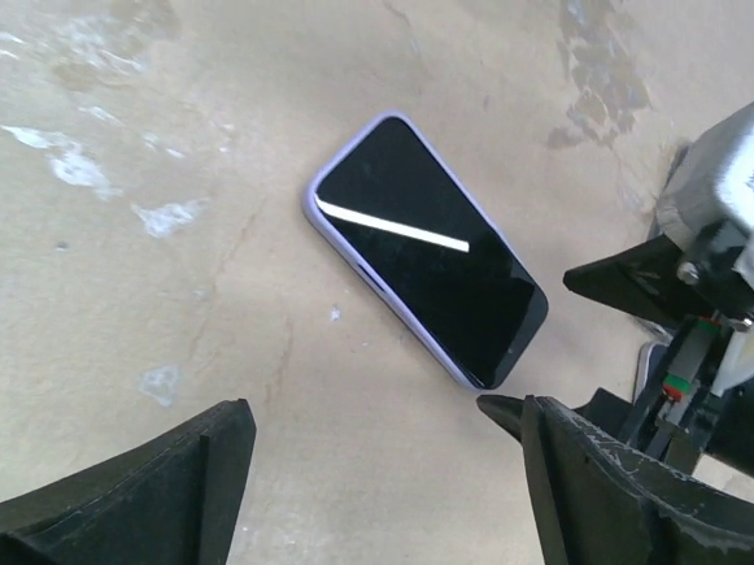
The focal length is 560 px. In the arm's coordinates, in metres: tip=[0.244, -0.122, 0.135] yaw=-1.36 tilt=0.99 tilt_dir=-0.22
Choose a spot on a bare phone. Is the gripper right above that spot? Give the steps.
Bare phone: pixel (388, 207)
Where the gripper would land: (250, 378)
Error right in the image ≈ 0.062 m
Error up in the image ≈ 0.083 m
Image right, in the arm's axes = (cos(yaw), sin(yaw)) = (cos(-1.36), sin(-1.36)) = (0.209, -0.978)
Image up, in the arm's axes = (-sin(yaw), cos(yaw)) = (0.978, 0.209)
Move = error right · image right + error up · image up = 0.062 · (0.209, -0.978) + 0.083 · (0.978, 0.209) = (0.094, -0.043) m
Target = tip + move = (0.244, -0.122) + (0.094, -0.043) = (0.338, -0.165) m
Length of the move = √(0.094² + (-0.043)²) = 0.103 m
Lined up (within 0.02 m)? 0.103 ≥ 0.02, so no
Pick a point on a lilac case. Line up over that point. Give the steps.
Lilac case: pixel (335, 239)
Where the gripper would land: (250, 378)
Error right in the image ≈ 0.035 m
Error up in the image ≈ 0.065 m
Image right, in the arm's axes = (cos(yaw), sin(yaw)) = (cos(-1.36), sin(-1.36)) = (0.209, -0.978)
Image up, in the arm's axes = (-sin(yaw), cos(yaw)) = (0.978, 0.209)
Move = error right · image right + error up · image up = 0.035 · (0.209, -0.978) + 0.065 · (0.978, 0.209) = (0.071, -0.021) m
Target = tip + move = (0.244, -0.122) + (0.071, -0.021) = (0.315, -0.143) m
Length of the move = √(0.071² + (-0.021)²) = 0.074 m
Already lined up (within 0.02 m)? 0.074 ≥ 0.02, so no
